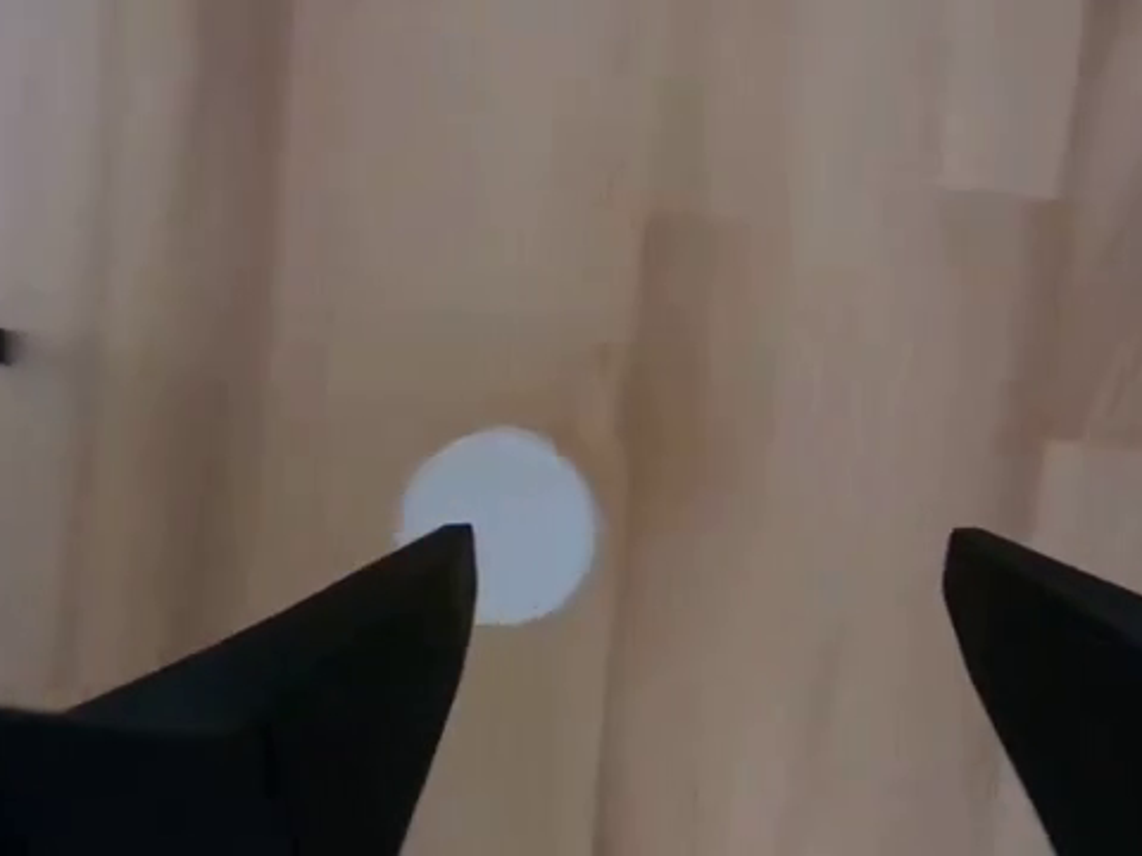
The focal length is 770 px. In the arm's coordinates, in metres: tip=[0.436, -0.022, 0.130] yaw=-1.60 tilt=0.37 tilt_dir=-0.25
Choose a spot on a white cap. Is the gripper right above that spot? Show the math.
White cap: at (500, 524)
Where the gripper would land: (655, 499)
Offset right in the picture ~ -0.040 m
Offset up in the picture ~ 0.000 m
Picture right, in the arm's axes = (cos(yaw), sin(yaw)) = (cos(-1.60), sin(-1.60)) = (-0.029, -1.000)
Picture up, in the arm's axes = (-sin(yaw), cos(yaw)) = (1.000, -0.029)
Move = offset right * picture right + offset up * picture up = -0.040 * (-0.029, -1.000) + 0.000 * (1.000, -0.029) = (0.001, 0.040) m
Goal = tip + move = (0.436, -0.022) + (0.001, 0.040) = (0.437, 0.018) m
Length of the move = sqrt(0.001**2 + 0.040**2) = 0.040 m
Lined up (within 0.02 m)? 0.040 >= 0.02, so no
